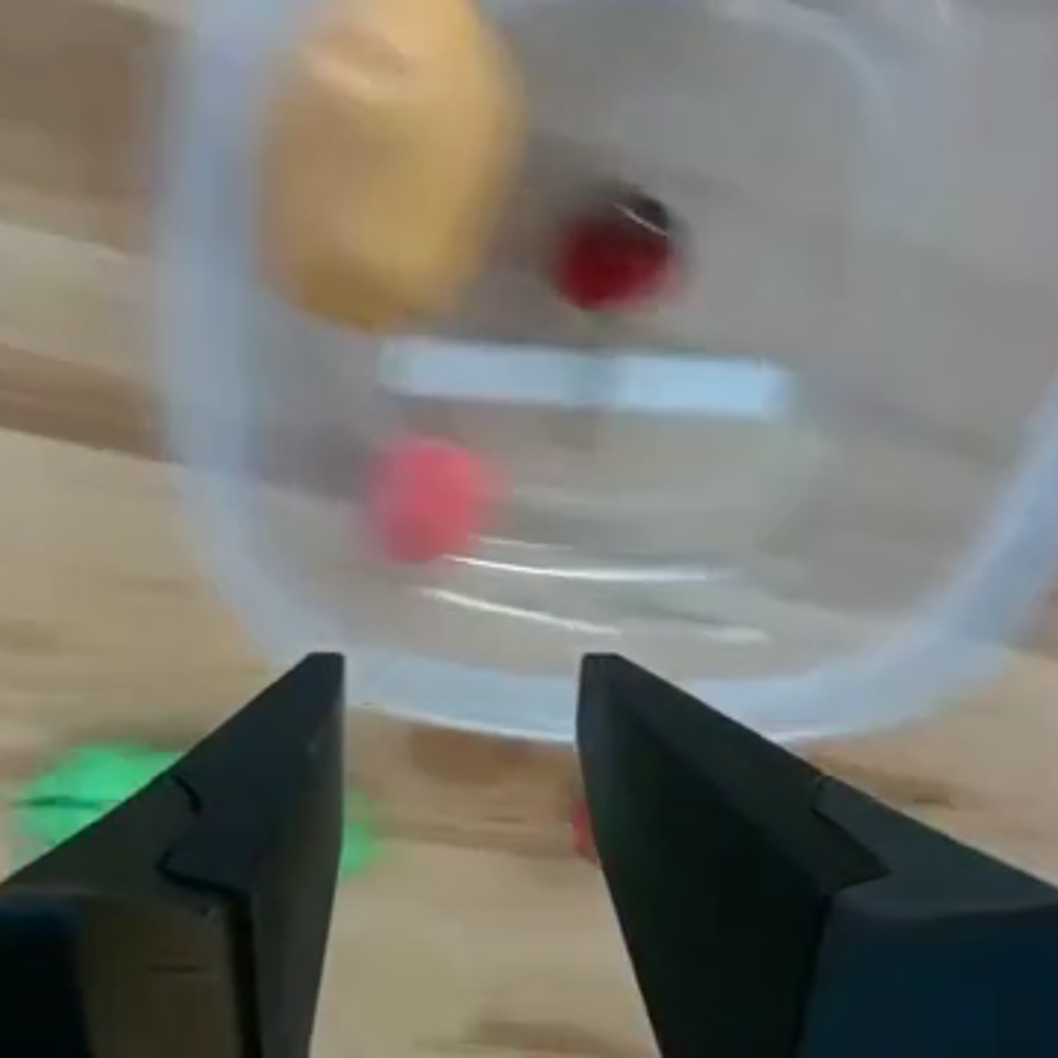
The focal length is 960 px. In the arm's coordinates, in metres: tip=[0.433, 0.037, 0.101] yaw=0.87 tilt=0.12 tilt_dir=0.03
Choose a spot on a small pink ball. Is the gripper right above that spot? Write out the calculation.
Small pink ball: pixel (427, 504)
Going straight down, the gripper lands at: (399, 411)
Offset right in the image ≈ 0.007 m
Offset up in the image ≈ -0.022 m
Image right, in the arm's axes = (cos(yaw), sin(yaw)) = (cos(0.87), sin(0.87)) = (0.645, 0.764)
Image up, in the arm's axes = (-sin(yaw), cos(yaw)) = (-0.764, 0.645)
Move = offset right · image right + offset up · image up = 0.007 · (0.645, 0.764) + (-0.022) · (-0.764, 0.645) = (0.021, -0.009) m
Goal = tip + move = (0.433, 0.037) + (0.021, -0.009) = (0.454, 0.028) m
Length of the move = √(0.021² + (-0.009)²) = 0.023 m
Lined up (within 0.02 m)? 0.023 ≥ 0.02, so no
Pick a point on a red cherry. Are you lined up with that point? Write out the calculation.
Red cherry: pixel (615, 251)
Going straight down, the gripper lands at: (399, 411)
Offset right in the image ≈ 0.040 m
Offset up in the image ≈ 0.036 m
Image right, in the arm's axes = (cos(yaw), sin(yaw)) = (cos(0.87), sin(0.87)) = (0.645, 0.764)
Image up, in the arm's axes = (-sin(yaw), cos(yaw)) = (-0.764, 0.645)
Move = offset right · image right + offset up · image up = 0.040 · (0.645, 0.764) + 0.036 · (-0.764, 0.645) = (-0.002, 0.054) m
Goal = tip + move = (0.433, 0.037) + (-0.002, 0.054) = (0.431, 0.091) m
Length of the move = √((-0.002)² + 0.054²) = 0.054 m
Lined up (within 0.02 m)? 0.054 ≥ 0.02, so no
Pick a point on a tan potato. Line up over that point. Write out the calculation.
Tan potato: pixel (395, 119)
Going straight down, the gripper lands at: (399, 411)
Offset right in the image ≈ -0.004 m
Offset up in the image ≈ 0.061 m
Image right, in the arm's axes = (cos(yaw), sin(yaw)) = (cos(0.87), sin(0.87)) = (0.645, 0.764)
Image up, in the arm's axes = (-sin(yaw), cos(yaw)) = (-0.764, 0.645)
Move = offset right · image right + offset up · image up = -0.004 · (0.645, 0.764) + 0.061 · (-0.764, 0.645) = (-0.049, 0.036) m
Goal = tip + move = (0.433, 0.037) + (-0.049, 0.036) = (0.384, 0.073) m
Length of the move = √((-0.049)² + 0.036²) = 0.061 m
Lined up before moving (within 0.02 m)? 0.061 ≥ 0.02, so no
